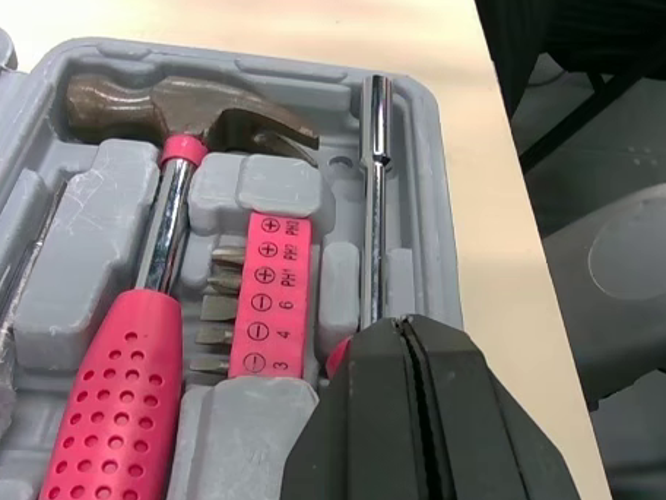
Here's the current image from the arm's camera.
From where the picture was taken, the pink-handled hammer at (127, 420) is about 11cm away.
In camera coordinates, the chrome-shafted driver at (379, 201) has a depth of 16cm.
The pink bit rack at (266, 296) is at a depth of 13cm.
